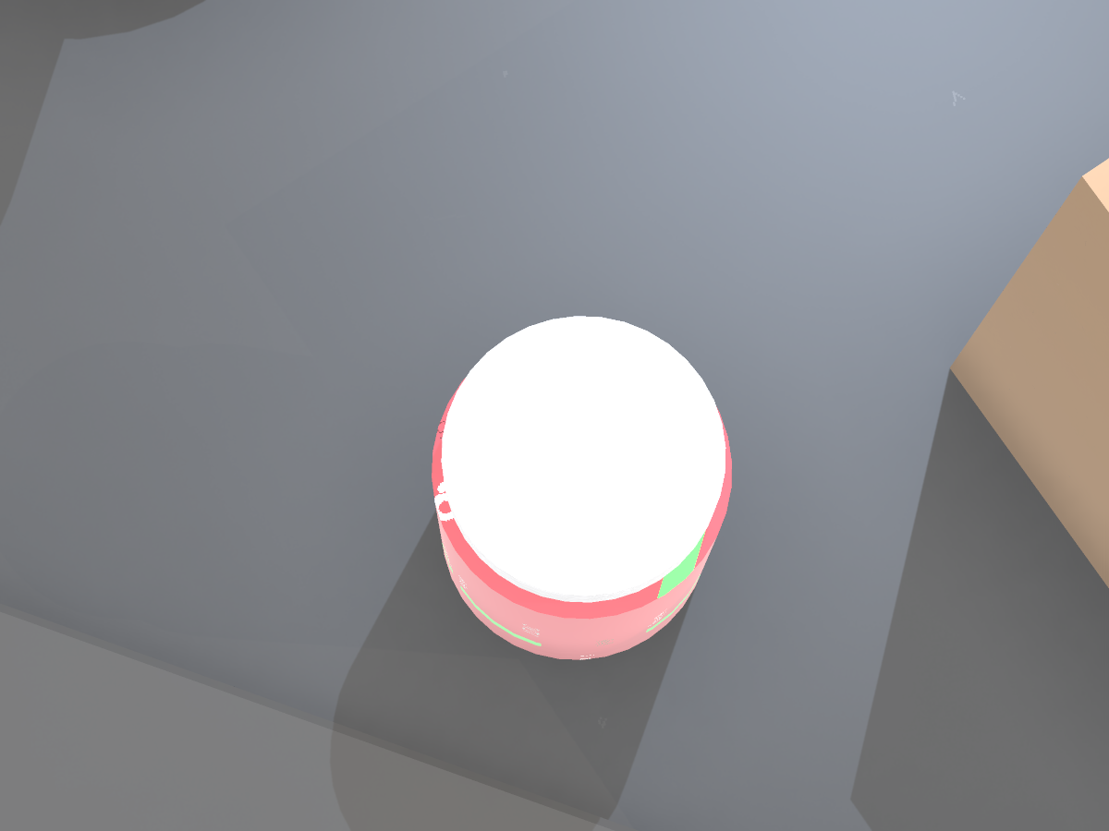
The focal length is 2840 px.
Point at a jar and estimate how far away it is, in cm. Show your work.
Pixel: (579, 486)
Edge pixels: (438, 427), (713, 544)
Size in pixels = √((713 - 438)² + (544 - 427)²) = 299 px
Physical size ≈ 6.5 cm
Depth = focal length · physical size / size in pixels = 2840 · 6.5 / 299 = 61.7 cm
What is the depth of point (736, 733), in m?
0.688
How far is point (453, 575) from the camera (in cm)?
67.4
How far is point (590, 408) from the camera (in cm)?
59.8
